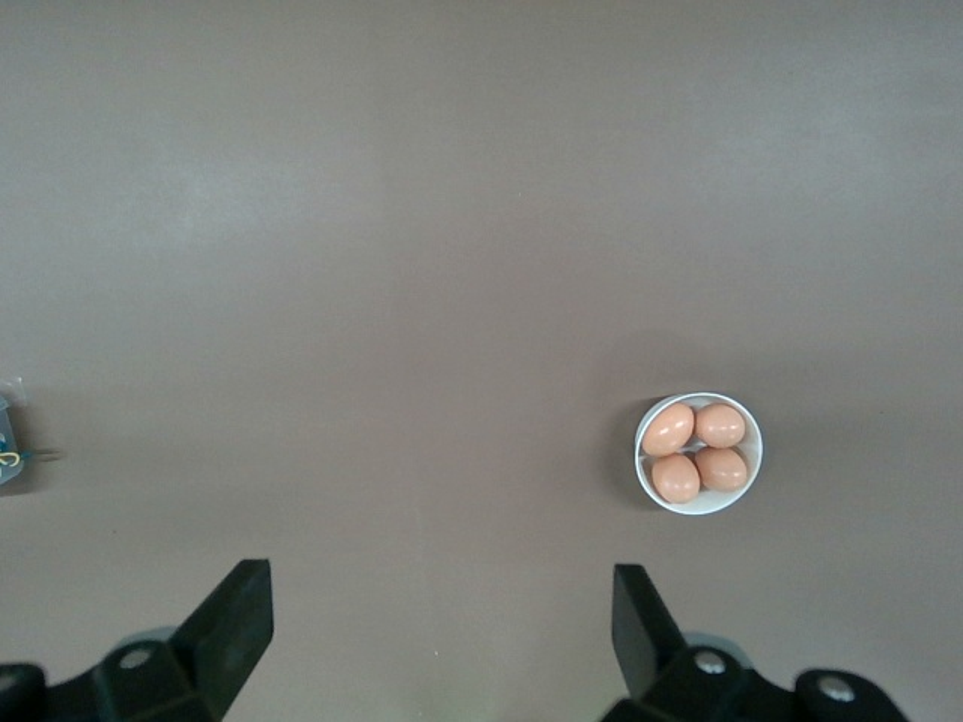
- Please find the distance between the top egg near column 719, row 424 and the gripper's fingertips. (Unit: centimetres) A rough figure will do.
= 43
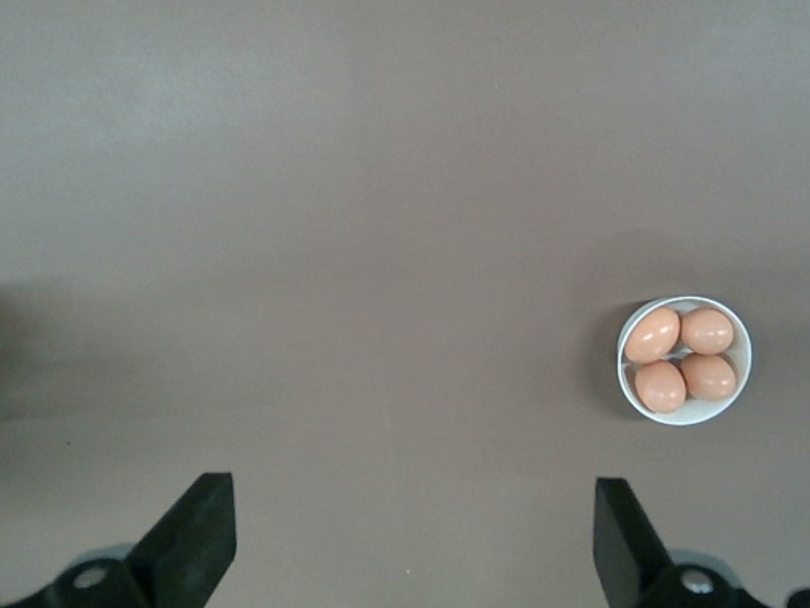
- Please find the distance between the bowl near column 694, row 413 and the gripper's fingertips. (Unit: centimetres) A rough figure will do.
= 45
